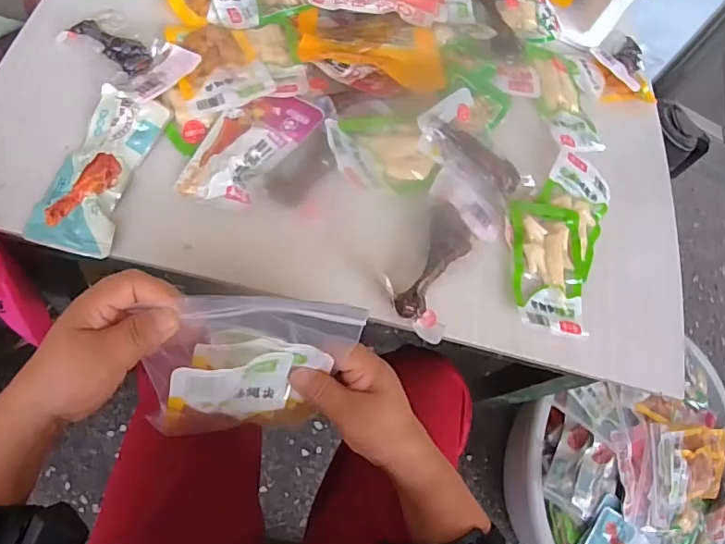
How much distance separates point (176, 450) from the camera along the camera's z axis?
0.41 metres

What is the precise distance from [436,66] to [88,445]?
736 millimetres

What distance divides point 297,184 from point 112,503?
12.70 inches

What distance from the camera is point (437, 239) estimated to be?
50.7cm

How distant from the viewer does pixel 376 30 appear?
54.3 centimetres

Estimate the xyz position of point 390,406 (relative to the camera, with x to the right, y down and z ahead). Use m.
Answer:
(0.019, 0.087, 0.364)

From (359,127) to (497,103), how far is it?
6.67 inches

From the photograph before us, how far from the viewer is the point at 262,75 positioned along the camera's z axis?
505 millimetres

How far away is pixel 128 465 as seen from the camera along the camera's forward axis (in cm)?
42.7

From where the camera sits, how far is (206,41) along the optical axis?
0.52m

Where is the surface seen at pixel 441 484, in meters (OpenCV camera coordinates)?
(0.056, 0.141, 0.361)

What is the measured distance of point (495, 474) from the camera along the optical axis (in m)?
0.92

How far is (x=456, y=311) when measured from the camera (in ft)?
1.61

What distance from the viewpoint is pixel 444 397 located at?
532 millimetres

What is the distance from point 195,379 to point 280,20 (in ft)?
1.34

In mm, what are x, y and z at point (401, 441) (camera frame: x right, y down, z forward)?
(27, 110, 361)

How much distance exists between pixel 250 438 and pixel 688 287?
116.6 cm
